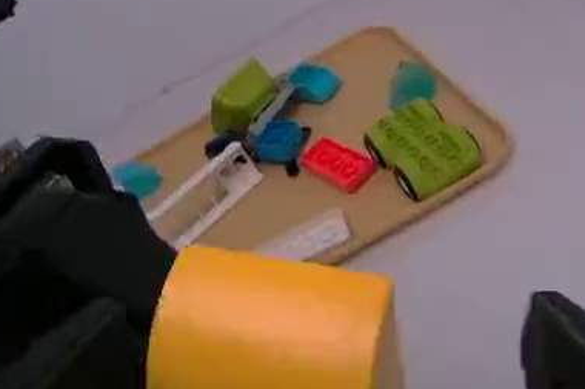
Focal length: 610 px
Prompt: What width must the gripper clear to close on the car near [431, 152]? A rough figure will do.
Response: I'd say 6 centimetres.

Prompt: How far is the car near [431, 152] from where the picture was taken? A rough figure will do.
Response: That's 45 centimetres.

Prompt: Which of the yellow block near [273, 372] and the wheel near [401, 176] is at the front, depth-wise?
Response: Should be the yellow block.

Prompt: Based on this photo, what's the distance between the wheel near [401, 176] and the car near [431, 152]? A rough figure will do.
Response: Straight line: 3 centimetres.

